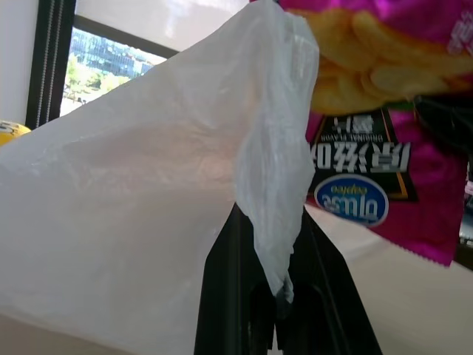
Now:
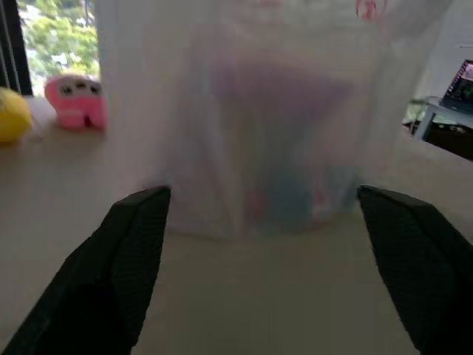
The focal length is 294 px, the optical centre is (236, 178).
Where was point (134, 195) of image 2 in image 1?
on the gripper
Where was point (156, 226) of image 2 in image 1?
on the gripper
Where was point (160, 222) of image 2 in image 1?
on the gripper
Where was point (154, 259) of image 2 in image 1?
on the gripper
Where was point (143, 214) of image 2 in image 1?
on the gripper
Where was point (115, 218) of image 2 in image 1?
on the gripper
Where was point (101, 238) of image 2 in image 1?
on the gripper
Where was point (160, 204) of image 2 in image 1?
on the gripper
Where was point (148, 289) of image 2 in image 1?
on the gripper
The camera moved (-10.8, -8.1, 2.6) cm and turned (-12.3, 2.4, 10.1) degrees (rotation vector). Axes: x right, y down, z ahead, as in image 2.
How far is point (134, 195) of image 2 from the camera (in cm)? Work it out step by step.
In image 1: it moves with the camera, so can't triangulate
Estimated depth ≈ 8.6 cm
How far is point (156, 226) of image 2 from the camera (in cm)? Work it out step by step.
In image 1: it moves with the camera, so can't triangulate
Estimated depth ≈ 8.4 cm
